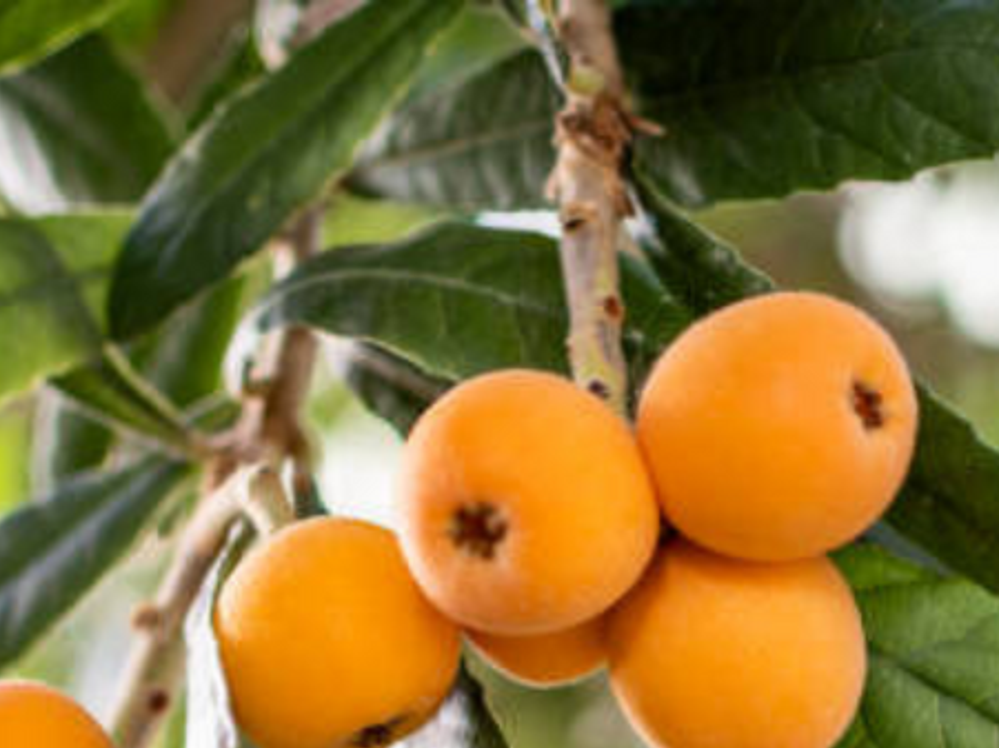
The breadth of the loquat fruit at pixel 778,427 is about 3.9 cm.
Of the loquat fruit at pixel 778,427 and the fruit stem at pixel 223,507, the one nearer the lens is the loquat fruit.
